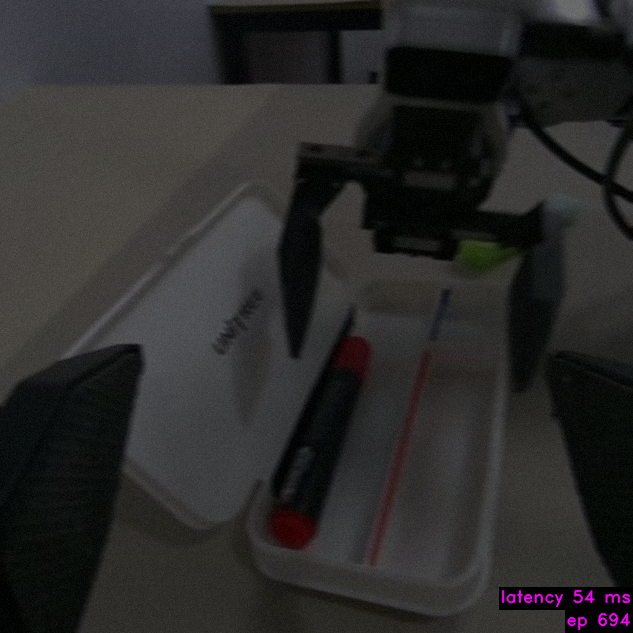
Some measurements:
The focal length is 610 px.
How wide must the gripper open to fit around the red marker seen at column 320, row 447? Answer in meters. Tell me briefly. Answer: In reality, the red marker seen at column 320, row 447 is 0.016 m wide.
